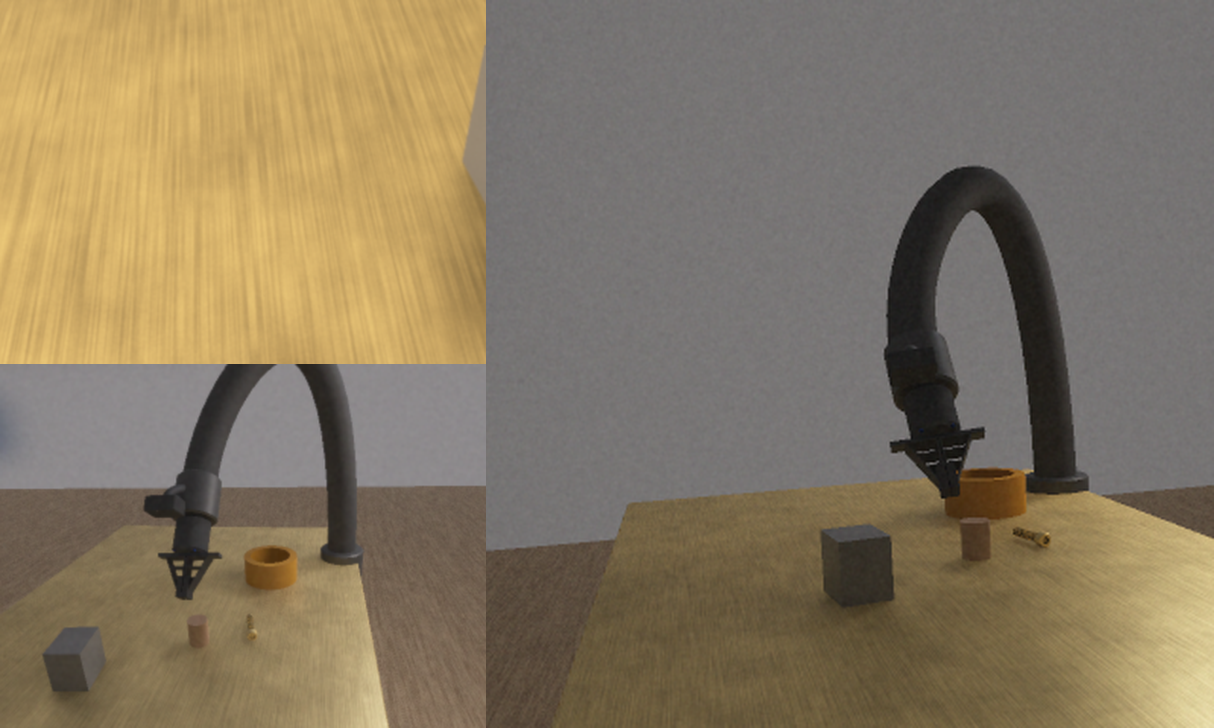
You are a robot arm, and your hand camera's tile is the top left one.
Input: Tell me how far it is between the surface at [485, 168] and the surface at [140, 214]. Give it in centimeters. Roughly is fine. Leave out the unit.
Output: 14
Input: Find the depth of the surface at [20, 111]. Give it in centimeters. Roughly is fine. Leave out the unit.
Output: 30
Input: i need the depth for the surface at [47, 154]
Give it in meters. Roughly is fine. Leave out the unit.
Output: 0.28
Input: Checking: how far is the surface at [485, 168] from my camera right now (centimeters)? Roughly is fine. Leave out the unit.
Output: 21
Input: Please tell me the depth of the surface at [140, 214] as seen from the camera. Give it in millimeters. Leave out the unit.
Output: 245
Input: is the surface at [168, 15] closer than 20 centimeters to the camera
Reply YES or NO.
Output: NO
